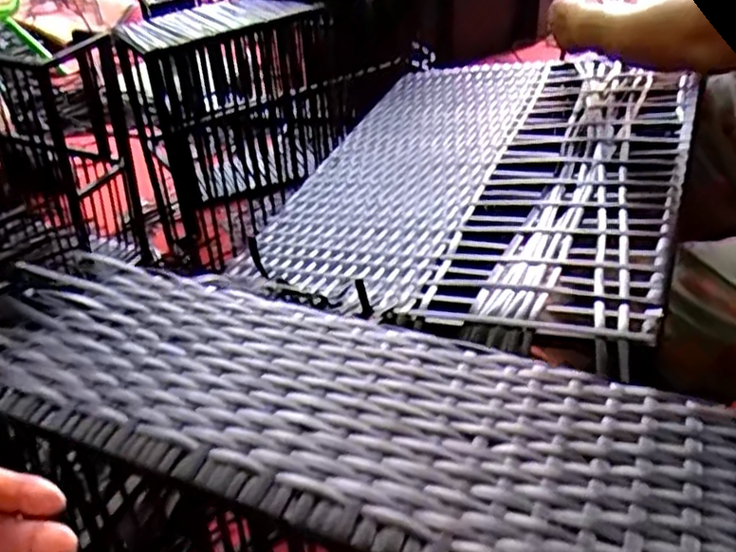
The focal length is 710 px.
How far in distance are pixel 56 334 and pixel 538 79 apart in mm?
852

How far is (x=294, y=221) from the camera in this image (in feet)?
3.014

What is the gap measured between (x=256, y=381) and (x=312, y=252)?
36.0cm

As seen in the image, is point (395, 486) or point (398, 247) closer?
point (395, 486)

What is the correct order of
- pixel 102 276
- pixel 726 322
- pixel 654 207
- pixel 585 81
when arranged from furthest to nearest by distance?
pixel 585 81 → pixel 654 207 → pixel 726 322 → pixel 102 276

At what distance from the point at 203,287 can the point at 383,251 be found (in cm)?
26.9

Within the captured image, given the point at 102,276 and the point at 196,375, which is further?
the point at 102,276

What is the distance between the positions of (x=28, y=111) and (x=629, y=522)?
6.909 feet

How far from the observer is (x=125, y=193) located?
1585 mm

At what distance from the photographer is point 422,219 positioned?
34.33 inches

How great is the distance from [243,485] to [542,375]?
21.7cm

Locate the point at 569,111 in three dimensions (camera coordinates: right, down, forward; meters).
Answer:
(0.290, -0.238, 1.044)

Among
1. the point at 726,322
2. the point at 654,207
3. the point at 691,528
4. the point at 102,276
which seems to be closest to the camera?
the point at 691,528

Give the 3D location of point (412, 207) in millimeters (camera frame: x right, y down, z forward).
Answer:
(55, -87, 900)

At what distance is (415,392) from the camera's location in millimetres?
494

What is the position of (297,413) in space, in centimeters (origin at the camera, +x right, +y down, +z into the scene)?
(-4.8, 9.3, 48.3)

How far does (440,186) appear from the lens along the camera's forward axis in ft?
3.047

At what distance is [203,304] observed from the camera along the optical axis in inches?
23.20

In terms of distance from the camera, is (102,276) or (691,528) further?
(102,276)

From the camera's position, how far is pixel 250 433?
1.536 feet

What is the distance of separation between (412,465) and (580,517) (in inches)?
3.96

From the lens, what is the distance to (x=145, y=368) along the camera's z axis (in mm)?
531

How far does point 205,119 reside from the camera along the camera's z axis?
4.925 feet
